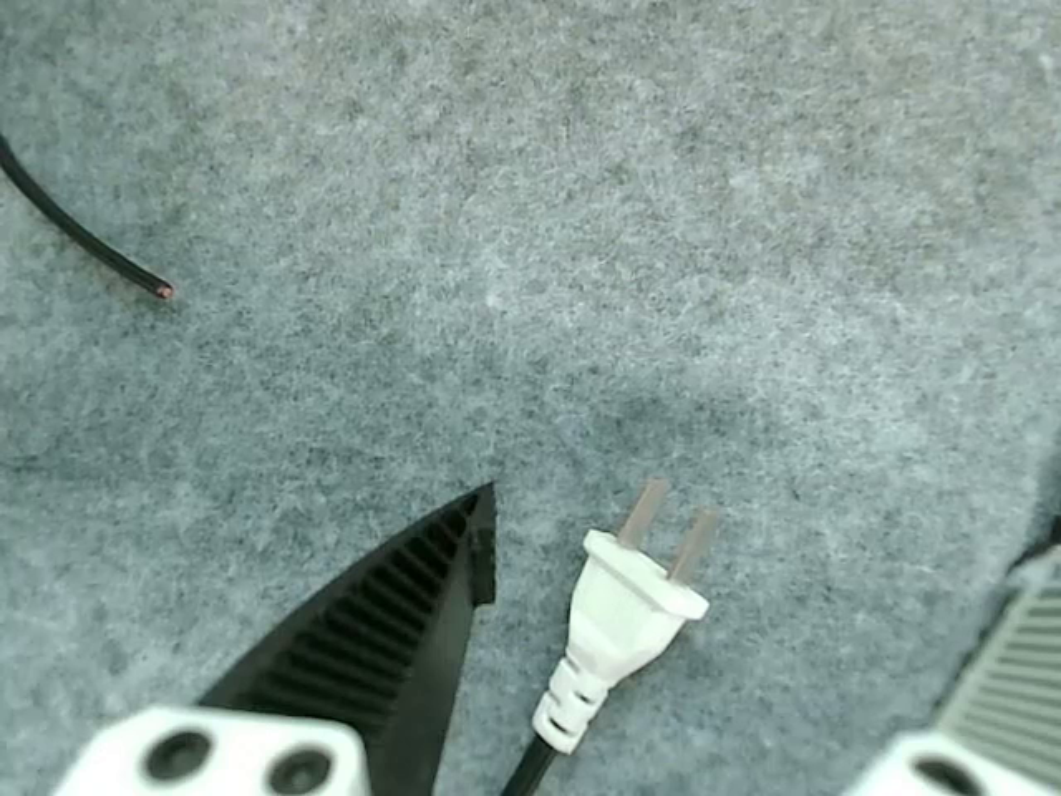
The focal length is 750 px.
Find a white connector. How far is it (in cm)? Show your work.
Pixel: (632, 606)
Edge pixels: (572, 605), (676, 635)
Apparent span = √((676 - 572)² + (635 - 605)²) = 108 px
Physical span ≈ 2.0 cm
Distance = focal length · physical span / apparent span = 750 · 2.0 / 108 = 13.9 cm
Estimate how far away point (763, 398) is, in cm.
15.2
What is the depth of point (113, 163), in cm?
16.1
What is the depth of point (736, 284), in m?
0.15
